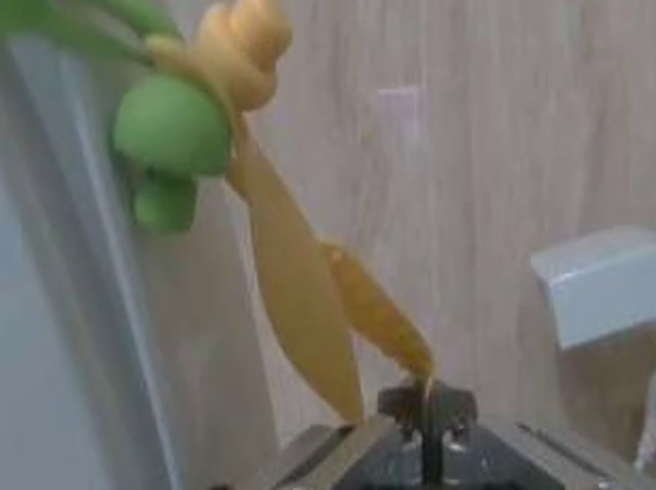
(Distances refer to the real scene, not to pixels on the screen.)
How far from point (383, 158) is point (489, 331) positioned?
13.2 centimetres

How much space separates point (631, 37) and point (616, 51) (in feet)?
0.046

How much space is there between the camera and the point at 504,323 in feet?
1.725

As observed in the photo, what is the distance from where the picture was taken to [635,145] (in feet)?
1.635

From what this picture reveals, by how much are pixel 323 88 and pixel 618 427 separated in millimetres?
310

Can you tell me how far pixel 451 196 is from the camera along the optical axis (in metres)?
0.521

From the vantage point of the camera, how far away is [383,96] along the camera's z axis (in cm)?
51.8

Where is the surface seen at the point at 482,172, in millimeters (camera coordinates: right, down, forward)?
(120, -42, 516)

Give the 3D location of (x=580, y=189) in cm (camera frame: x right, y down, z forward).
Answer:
(19.5, -3.2, 50.7)

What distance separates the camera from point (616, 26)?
49.1 centimetres

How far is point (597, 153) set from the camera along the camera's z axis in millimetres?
503

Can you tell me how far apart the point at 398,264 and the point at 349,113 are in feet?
0.313

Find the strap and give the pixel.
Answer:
(289,278)

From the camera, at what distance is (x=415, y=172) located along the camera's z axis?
20.56 inches

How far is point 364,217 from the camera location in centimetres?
53.3
